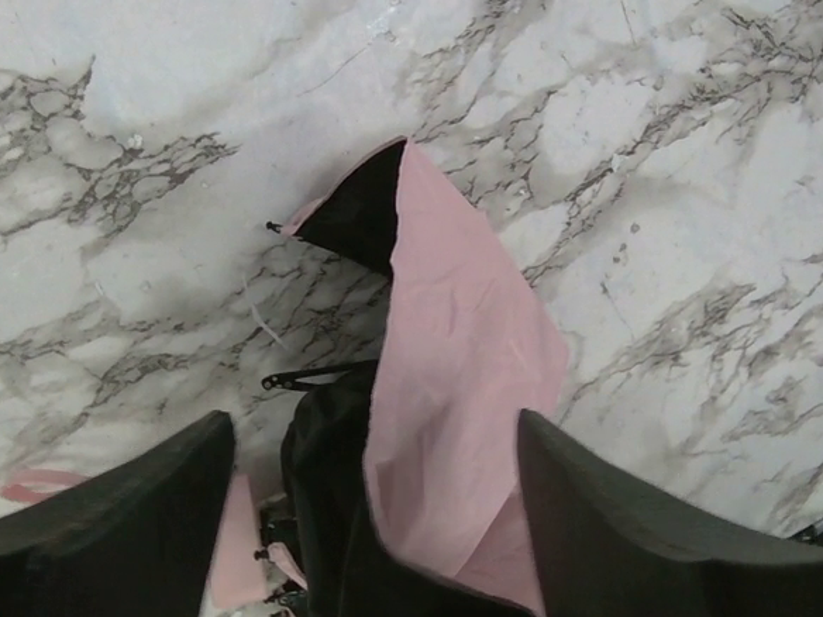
how much do we shift the wrist sideways to center the fingers on the pink fabric at (474, 355)
No need to be exact. Say it as you would aloud.
Right three centimetres.

How far is the pink fabric at (474, 355) from me, looking through this camera? No need to be exact. Say it as you would aloud.
Twenty-two centimetres.

